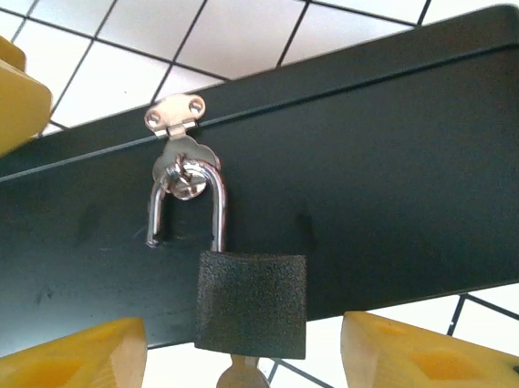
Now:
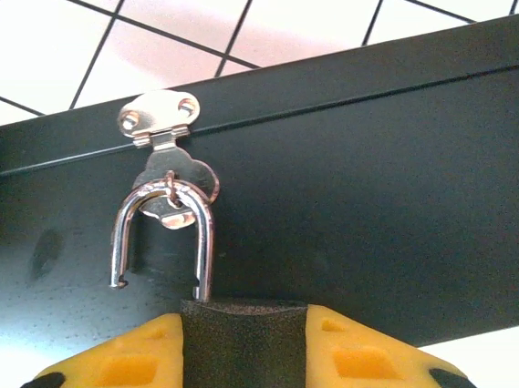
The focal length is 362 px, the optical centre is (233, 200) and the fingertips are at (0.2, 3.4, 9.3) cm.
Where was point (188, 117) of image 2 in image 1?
[197, 114]
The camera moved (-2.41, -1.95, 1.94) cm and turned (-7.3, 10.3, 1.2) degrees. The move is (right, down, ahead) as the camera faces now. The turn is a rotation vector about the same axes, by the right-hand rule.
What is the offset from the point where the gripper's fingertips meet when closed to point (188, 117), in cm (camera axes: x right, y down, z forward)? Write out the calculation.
Same point in image 1: (197, 114)
Lens distortion: small
Without the rotation = (197, 114) rotated by (7.3, -10.3, -1.2) degrees = (124, 61)
Shift in x = 124 - 188 = -64 px
Pixels from centre = 124 - 233 = -109 px
Depth = (focal length * move right - pixels from centre * move ahead) / shift = (362 * (-2.41) - (-109) * 1.94) / (-64) = (-872.42 - (-211.46)) / (-64) = -660.96 / (-64) = 10.3 cm
Right of the camera = (x - centre x) * depth / focal length = (188 - 233) * 10.3 / 362 = -1.3 cm
Down from the camera = (y - centre y) * depth / focal length = (117 - 200) * 10.3 / 362 = -2.4 cm
Offset = (right, down, depth) - fingertips = (-1.3, -2.4, 10.3) - (0.2, 3.4, 9.3) = (-1.5, -5.8, 1.0) cm
Is that point where the fingertips would close? no
